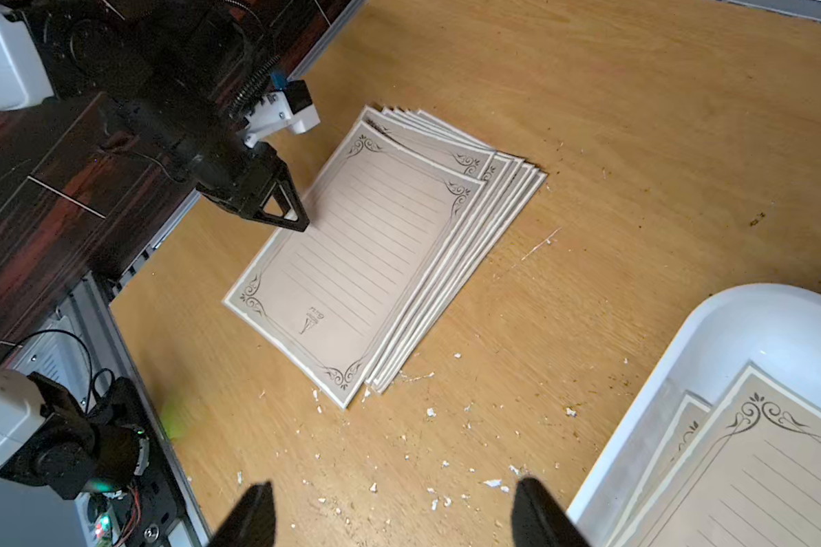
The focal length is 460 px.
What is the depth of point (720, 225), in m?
0.372
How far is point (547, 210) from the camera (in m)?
0.440
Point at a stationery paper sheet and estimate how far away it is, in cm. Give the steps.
Position in the image: (324, 290)
Edges: (285, 352), (411, 151)
Span in pixels = √((411 - 285)² + (352 - 151)²) = 237 px
Actual span ≈ 25.3 cm
Depth = focal length · actual span / span in pixels = 460 · 25.3 / 237 = 49.1 cm
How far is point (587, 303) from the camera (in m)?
0.392
